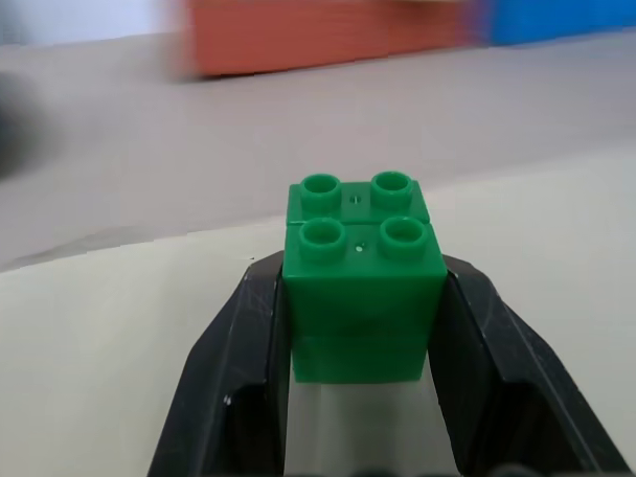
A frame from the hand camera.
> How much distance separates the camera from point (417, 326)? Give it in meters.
Maybe 0.086 meters.
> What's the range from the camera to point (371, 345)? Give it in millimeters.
The depth is 90 millimeters.
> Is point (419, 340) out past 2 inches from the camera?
Yes
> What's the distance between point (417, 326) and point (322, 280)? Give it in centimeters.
Looks like 2.4 centimeters.
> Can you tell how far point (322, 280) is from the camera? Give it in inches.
Around 3.0 inches.
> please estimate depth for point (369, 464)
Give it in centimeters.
Point (369, 464) sits about 8.4 centimeters away.
